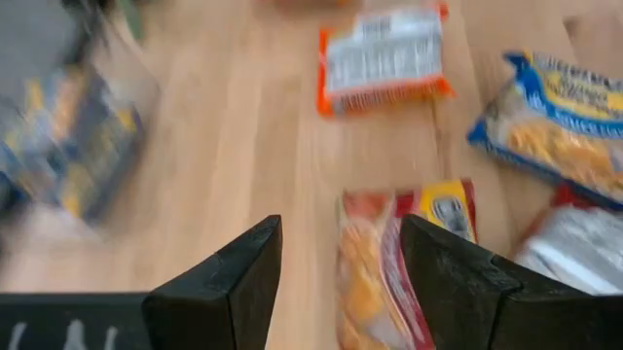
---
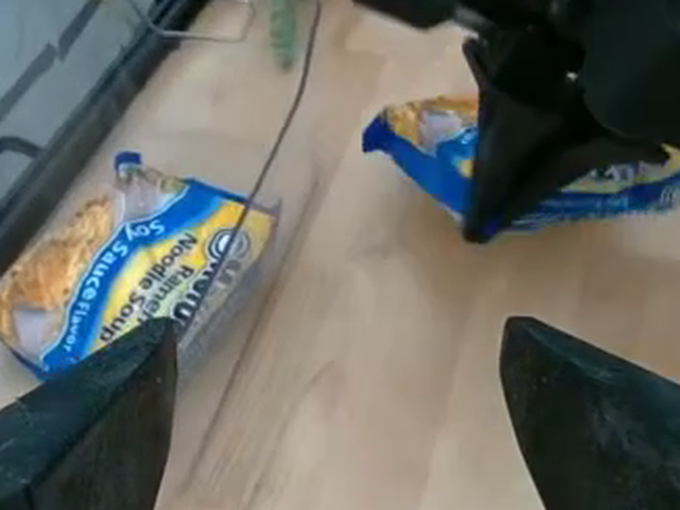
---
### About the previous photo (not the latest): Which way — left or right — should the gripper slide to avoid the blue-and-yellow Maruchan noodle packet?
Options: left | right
left

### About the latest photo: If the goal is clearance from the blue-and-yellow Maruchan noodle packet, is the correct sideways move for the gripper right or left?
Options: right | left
right

